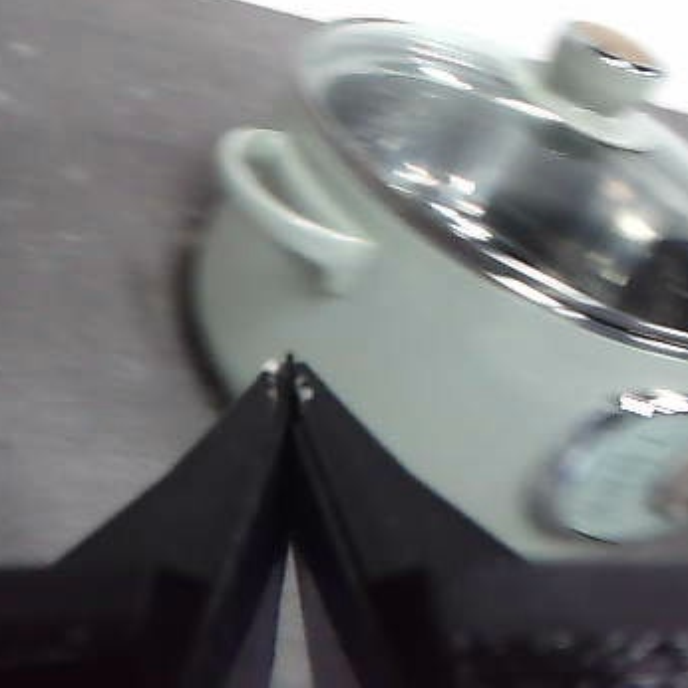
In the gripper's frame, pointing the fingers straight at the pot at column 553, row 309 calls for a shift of 0.084 m right and 0.057 m down.
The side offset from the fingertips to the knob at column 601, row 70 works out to 0.121 m right.
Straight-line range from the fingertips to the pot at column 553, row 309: 0.174 m.
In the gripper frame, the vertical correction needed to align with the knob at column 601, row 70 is 0.001 m up.
